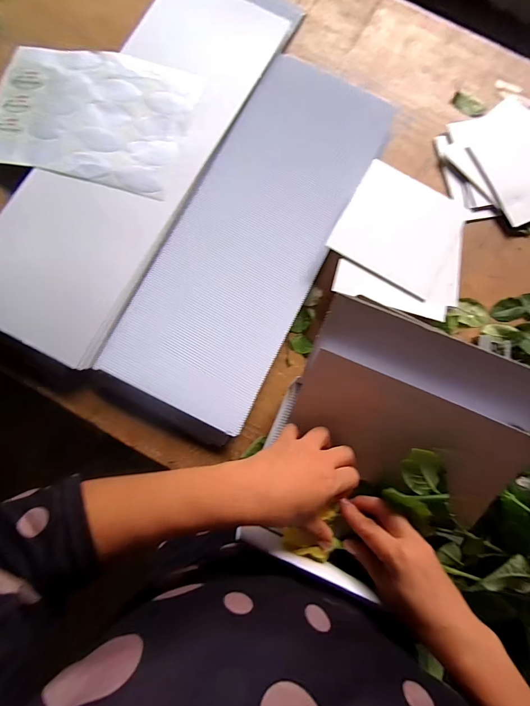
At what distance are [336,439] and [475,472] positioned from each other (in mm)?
141

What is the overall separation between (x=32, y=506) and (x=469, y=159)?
73.1 centimetres

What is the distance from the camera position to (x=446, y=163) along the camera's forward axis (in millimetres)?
563

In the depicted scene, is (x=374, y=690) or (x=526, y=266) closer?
(x=374, y=690)

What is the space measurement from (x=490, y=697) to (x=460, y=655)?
0.089 ft

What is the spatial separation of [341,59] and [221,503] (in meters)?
0.73

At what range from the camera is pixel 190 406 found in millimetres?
461

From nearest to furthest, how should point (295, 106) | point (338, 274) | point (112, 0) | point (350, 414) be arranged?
point (350, 414)
point (338, 274)
point (295, 106)
point (112, 0)

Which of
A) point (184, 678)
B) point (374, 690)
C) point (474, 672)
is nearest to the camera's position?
point (184, 678)

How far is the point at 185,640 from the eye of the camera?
19.0 cm

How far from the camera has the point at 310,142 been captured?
1.743ft

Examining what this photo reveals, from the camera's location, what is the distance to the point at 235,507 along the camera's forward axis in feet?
0.81

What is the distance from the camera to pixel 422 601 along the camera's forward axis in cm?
26.1

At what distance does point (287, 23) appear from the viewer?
1.825 feet

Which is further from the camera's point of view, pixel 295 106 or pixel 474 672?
pixel 295 106

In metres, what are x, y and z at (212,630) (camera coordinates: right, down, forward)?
(-0.031, 0.164, 0.198)

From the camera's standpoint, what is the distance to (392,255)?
1.555 ft

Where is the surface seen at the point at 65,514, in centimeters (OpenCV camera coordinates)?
(-13.3, 10.8, 22.5)

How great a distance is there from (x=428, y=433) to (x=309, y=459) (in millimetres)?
149

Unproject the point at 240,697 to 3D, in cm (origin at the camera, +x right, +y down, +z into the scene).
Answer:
(-1.3, 17.8, 17.4)

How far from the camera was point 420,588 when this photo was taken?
0.867 feet

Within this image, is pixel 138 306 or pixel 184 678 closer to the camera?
pixel 184 678

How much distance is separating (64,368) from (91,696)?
1.242ft
